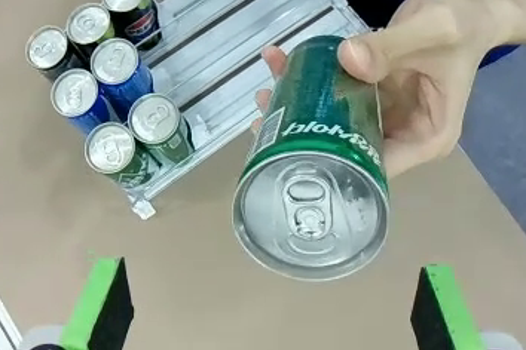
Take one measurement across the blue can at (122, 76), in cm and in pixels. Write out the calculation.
Real size ≈ 5.0 cm
Edge pixels: (103, 88), (143, 64)
Size in pixels = √((143 - 103)² + (88 - 64)²) = 47 px
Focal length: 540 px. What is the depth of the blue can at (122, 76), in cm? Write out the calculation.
Distance = focal length · real size / size in pixels = 540 · 5.0 / 47 = 57.4 cm
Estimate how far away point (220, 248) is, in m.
0.627
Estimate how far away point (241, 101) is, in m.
0.671
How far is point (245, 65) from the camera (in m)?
0.684
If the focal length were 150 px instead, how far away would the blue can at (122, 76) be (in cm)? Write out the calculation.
Distance = focal length · real size / size in pixels = 150 · 5.0 / 47 = 16.0 cm
